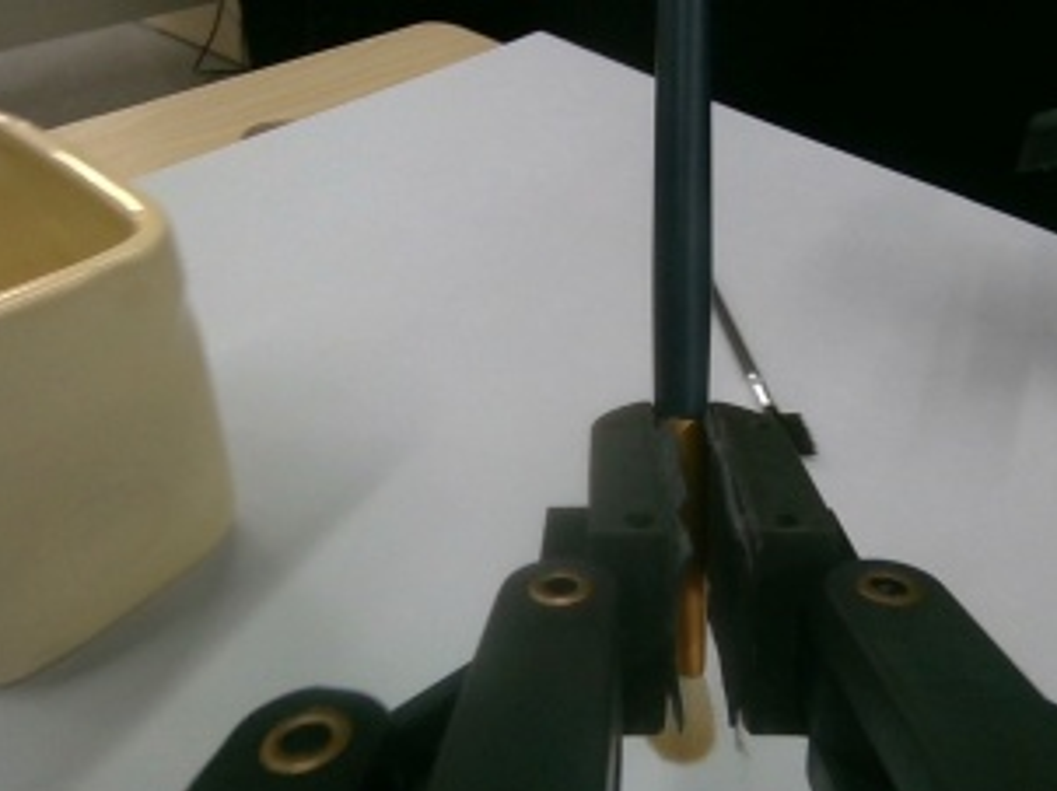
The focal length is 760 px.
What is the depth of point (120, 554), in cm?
19.4
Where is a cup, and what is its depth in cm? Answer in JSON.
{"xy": [50, 484], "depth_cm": 16.4}
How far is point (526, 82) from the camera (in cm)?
53.1
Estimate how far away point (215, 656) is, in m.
0.210
